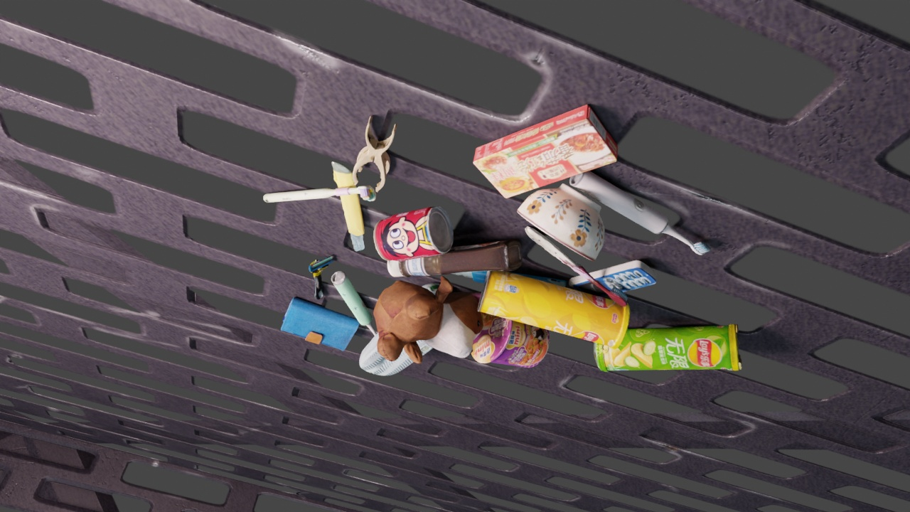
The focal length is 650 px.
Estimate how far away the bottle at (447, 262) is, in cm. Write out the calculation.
Edge pixels: (386, 264), (521, 254)
True span parallel to the image plane ≈ 19.5 cm
Apparent span = √((521 − 386)² + (264 − 254)²) = 135 px
Depth = focal length × true span ÷ apparent span = 650 × 19.5 ÷ 135 = 93.9 cm
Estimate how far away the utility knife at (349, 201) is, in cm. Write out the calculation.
Edge pixels: (336, 162), (361, 250)
True span parallel to the image plane ≈ 13.0 cm
Apparent span = √((361 − 336)² + (250 − 162)²) = 91 px
Depth = focal length × true span ÷ apparent span = 650 × 13.0 ÷ 91 = 92.9 cm
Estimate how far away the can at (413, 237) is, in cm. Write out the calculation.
Edge pixels: (374, 242), (452, 228)
True span parallel to the image plane ≈ 11.1 cm
Apparent span = √((452 − 374)² + (242 − 228)²) = 79 px
Depth = focal length × true span ÷ apparent span = 650 × 11.1 ÷ 79 = 91.3 cm
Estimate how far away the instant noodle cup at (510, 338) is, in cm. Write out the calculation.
Edge pixels: (475, 337), (547, 352)
True span parallel to the image plane ≈ 12.0 cm
Apparent span = √((547 − 475)² + (352 − 337)²) = 74 px
Depth = focal length × true span ÷ apparent span = 650 × 12.0 ÷ 74 = 105.4 cm
